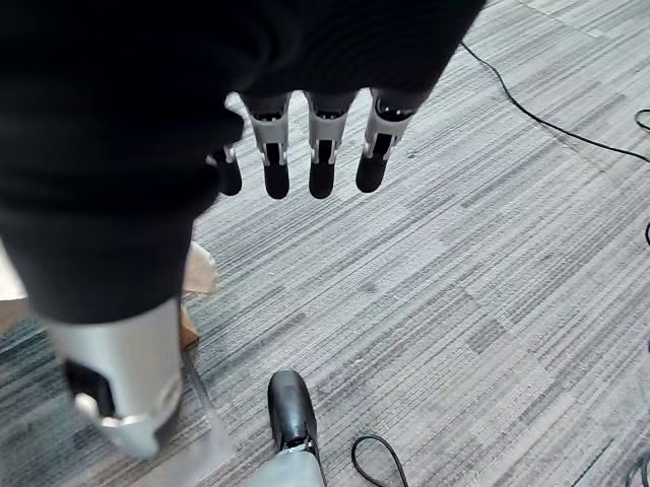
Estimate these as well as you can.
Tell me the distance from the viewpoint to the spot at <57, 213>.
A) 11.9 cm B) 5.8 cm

A

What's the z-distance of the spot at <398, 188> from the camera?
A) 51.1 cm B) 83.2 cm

B

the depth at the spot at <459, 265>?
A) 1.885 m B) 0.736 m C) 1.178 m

B

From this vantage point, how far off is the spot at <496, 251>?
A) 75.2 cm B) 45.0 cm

A

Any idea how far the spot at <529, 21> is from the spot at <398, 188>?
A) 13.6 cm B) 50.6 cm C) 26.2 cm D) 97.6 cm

D

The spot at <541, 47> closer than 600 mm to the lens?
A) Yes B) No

B

